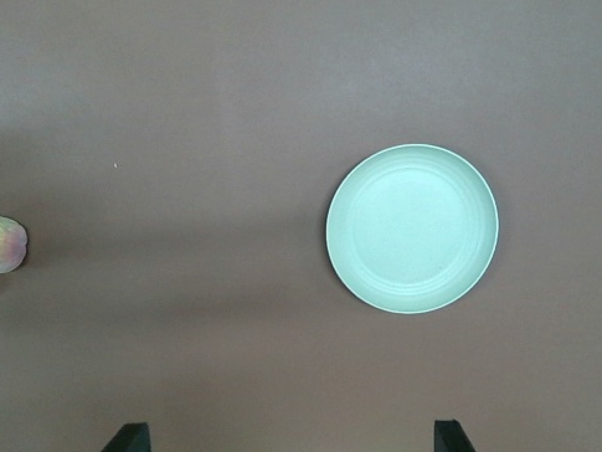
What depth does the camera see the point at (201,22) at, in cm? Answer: Its depth is about 61.1 centimetres.
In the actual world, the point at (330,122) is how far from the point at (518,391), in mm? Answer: I'd say 472 millimetres.
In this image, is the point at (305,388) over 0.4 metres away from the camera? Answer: Yes
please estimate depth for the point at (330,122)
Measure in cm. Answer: That's 62.3 centimetres.
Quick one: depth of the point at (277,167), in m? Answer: 0.636 metres, roughly.
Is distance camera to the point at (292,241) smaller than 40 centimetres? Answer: No
